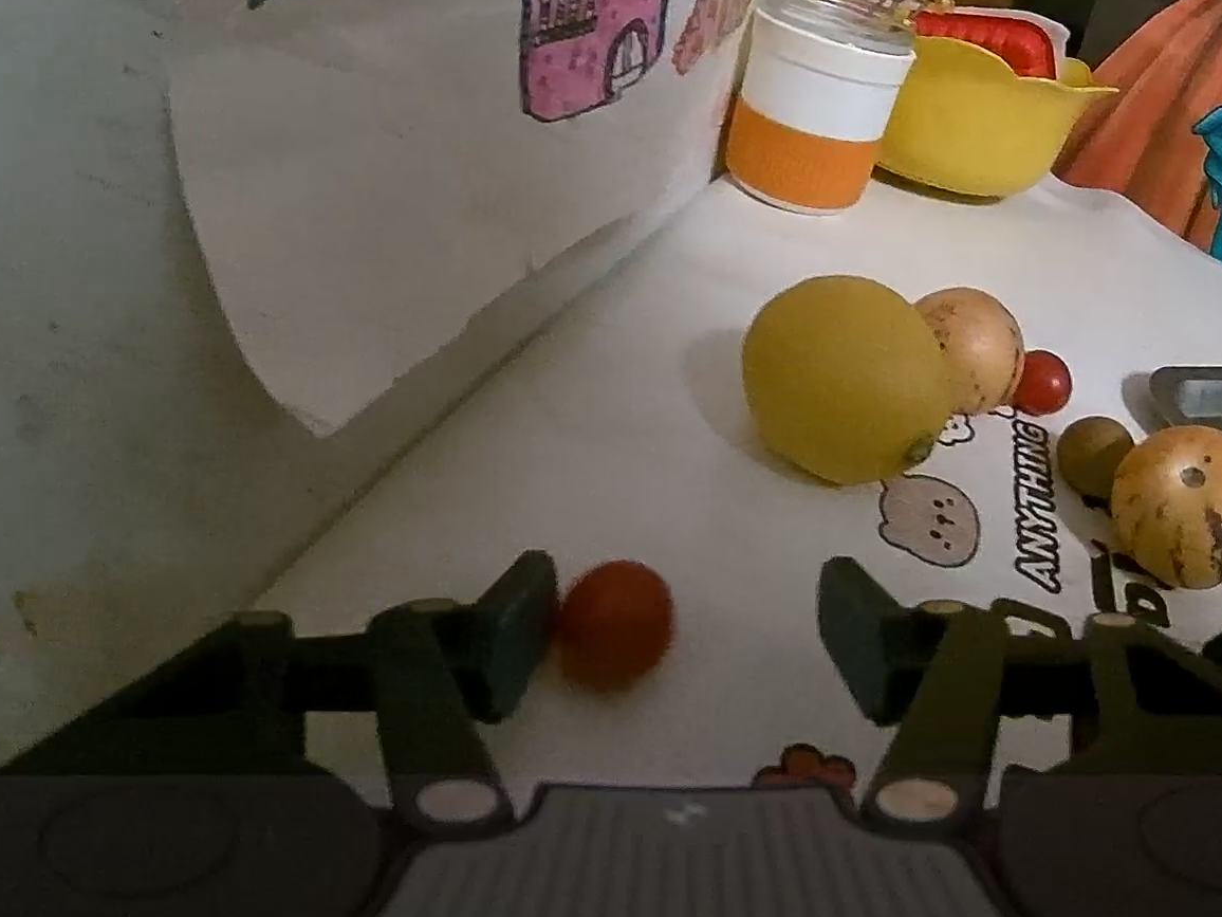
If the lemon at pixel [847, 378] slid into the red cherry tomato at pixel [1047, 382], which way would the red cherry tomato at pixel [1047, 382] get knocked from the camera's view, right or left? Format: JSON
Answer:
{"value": "right"}
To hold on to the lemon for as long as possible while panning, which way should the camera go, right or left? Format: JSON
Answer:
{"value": "right"}
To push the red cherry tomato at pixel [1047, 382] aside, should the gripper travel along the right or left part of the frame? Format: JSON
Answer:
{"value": "right"}
